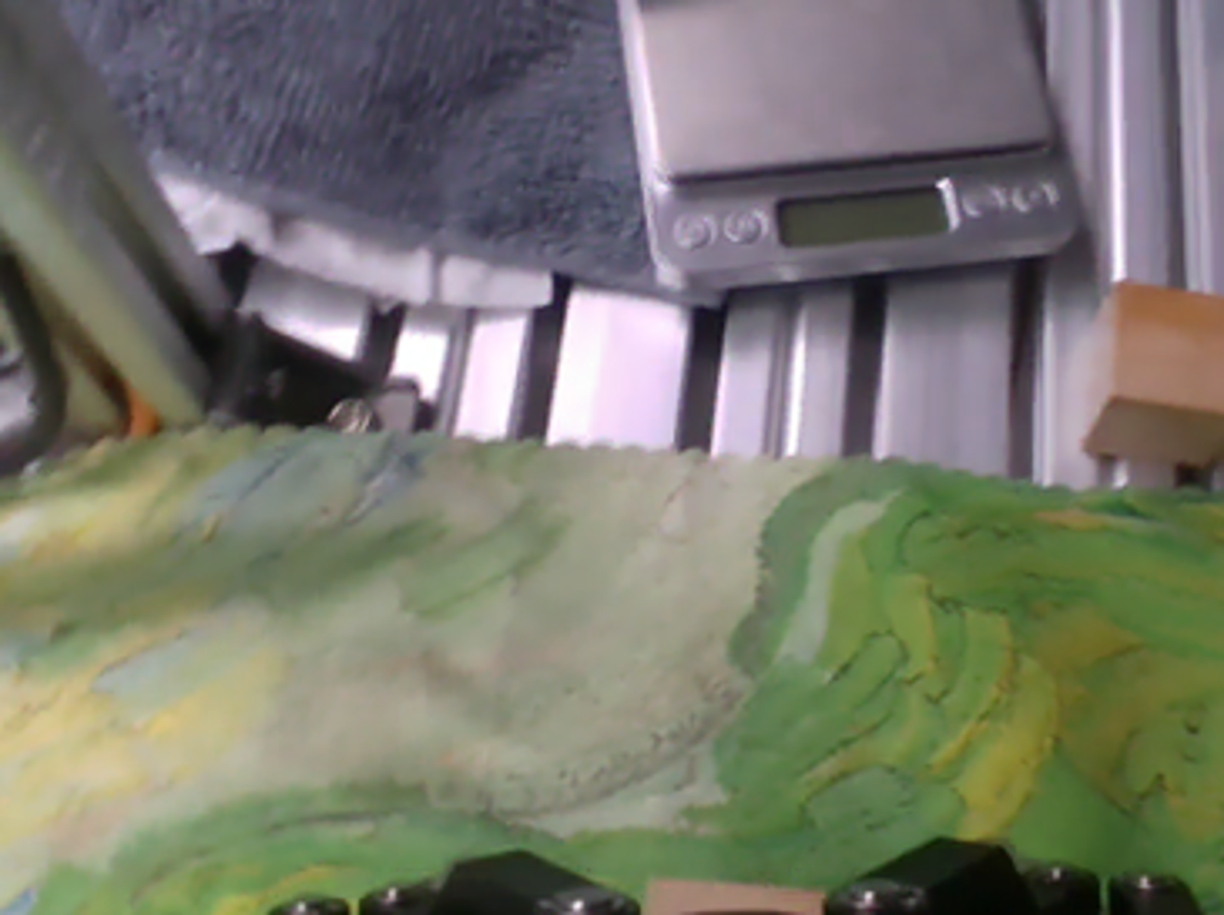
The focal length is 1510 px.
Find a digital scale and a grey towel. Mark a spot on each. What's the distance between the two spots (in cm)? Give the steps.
Digital scale: at (850, 142), depth ≈ 37.3 cm
Grey towel: at (340, 5), depth ≈ 37.2 cm
Offset across the image ≈ 12.9 cm
Depth offset = 37.3 - 37.2 = 0.1 cm
Distance = √(offset across the image² + depth offset²) = √(12.9² + 0.1²) = 12.9 cm
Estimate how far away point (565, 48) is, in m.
0.400
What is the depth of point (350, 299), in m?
0.372
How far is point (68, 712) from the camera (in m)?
0.322
